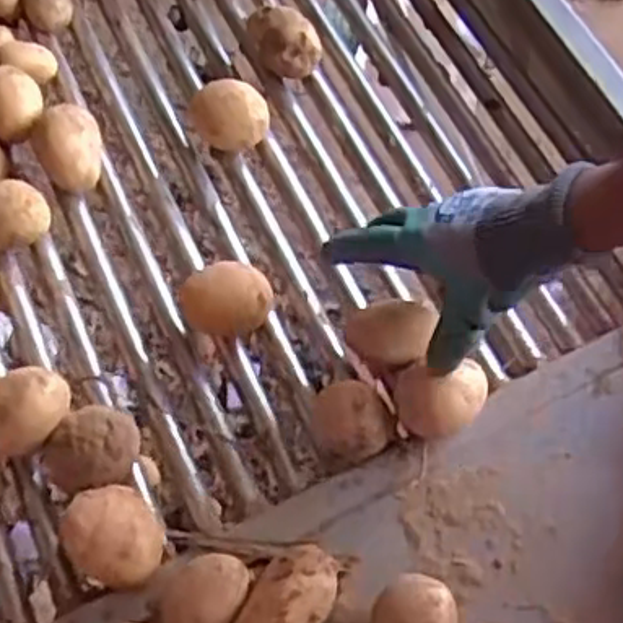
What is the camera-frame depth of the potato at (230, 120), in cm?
74.0
